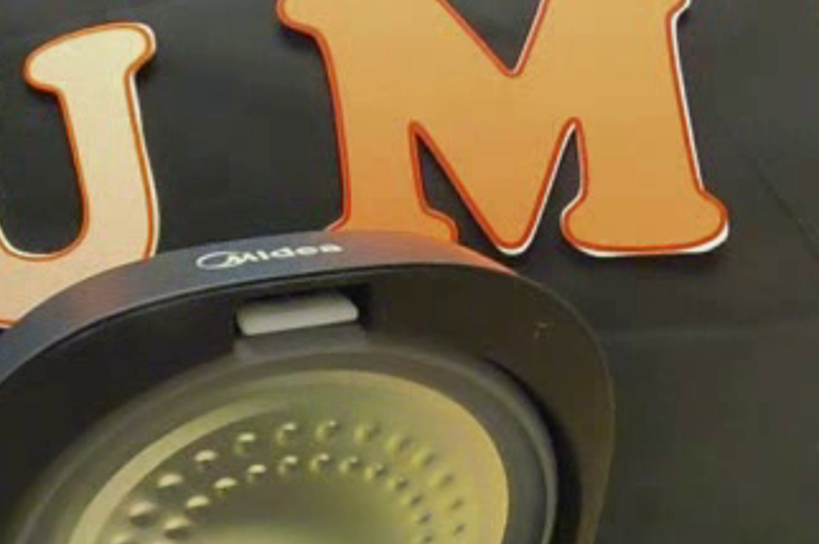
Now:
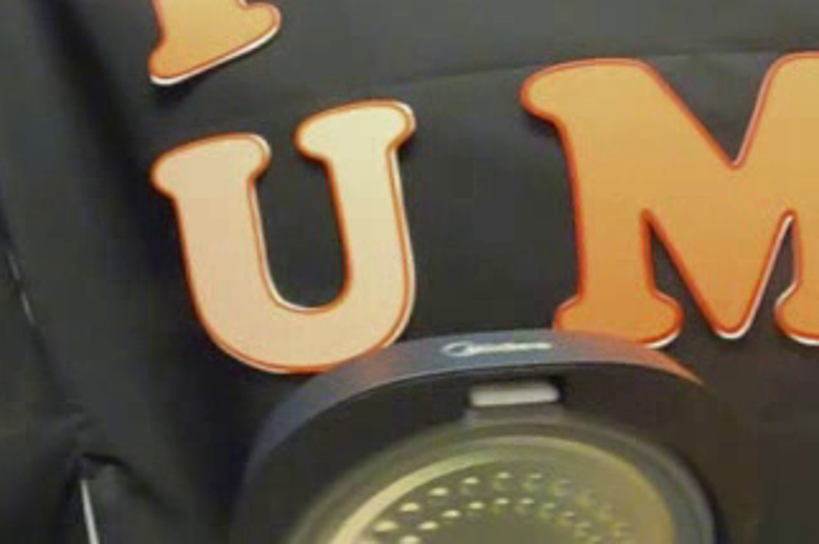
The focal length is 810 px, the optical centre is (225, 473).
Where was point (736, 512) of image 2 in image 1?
[583, 440]
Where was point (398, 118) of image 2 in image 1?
[137, 40]
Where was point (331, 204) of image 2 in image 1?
[64, 137]
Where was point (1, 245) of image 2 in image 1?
out of view
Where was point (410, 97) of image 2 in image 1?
[152, 18]
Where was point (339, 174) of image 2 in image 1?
[72, 104]
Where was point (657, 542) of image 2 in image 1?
[488, 489]
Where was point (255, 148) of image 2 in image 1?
out of view
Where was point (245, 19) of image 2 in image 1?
out of view
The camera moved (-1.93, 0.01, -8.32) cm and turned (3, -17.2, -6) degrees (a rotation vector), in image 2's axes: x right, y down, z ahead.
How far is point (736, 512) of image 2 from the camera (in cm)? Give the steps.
In image 1: (583, 440)
Lens distortion: too large to triangulate
Depth by eye ≈ 28.8 cm
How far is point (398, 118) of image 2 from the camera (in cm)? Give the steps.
In image 1: (137, 40)
Lens distortion: too large to triangulate
Depth by eye ≈ 70.9 cm
